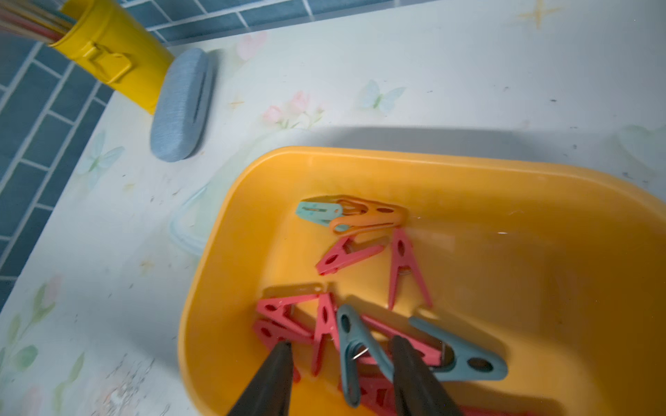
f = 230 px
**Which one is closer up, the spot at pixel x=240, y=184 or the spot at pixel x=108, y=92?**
the spot at pixel x=240, y=184

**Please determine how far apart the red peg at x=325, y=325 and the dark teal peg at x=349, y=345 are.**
about 25mm

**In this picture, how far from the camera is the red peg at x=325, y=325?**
about 179mm

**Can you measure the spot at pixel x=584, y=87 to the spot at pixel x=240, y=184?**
about 275mm

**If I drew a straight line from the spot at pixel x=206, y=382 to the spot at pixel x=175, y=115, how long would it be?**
about 284mm

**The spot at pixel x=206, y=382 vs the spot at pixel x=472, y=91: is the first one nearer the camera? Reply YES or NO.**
YES

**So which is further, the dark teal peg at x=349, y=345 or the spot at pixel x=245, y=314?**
the spot at pixel x=245, y=314

